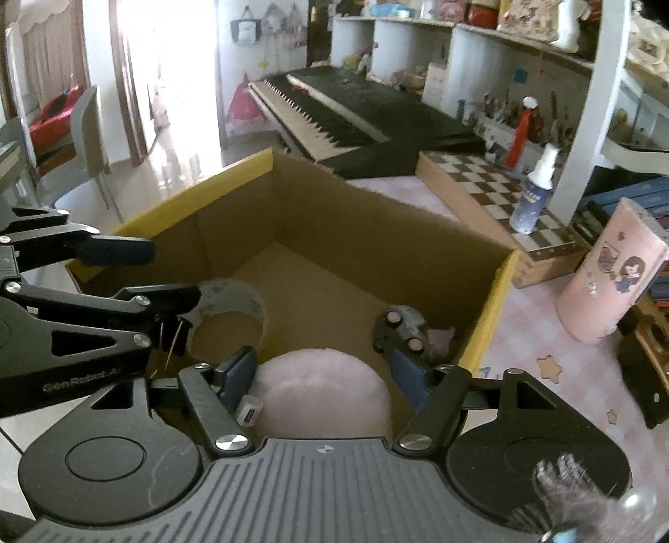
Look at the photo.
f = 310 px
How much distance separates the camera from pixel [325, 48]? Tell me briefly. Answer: Depth: 1.73 metres.
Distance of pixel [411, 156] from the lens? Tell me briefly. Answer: Pixel [411, 156] sits about 0.50 metres away.
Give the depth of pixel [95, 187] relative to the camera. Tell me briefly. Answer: 1.89 metres or so.
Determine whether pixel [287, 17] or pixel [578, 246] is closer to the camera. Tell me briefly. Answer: Pixel [578, 246] is closer to the camera.
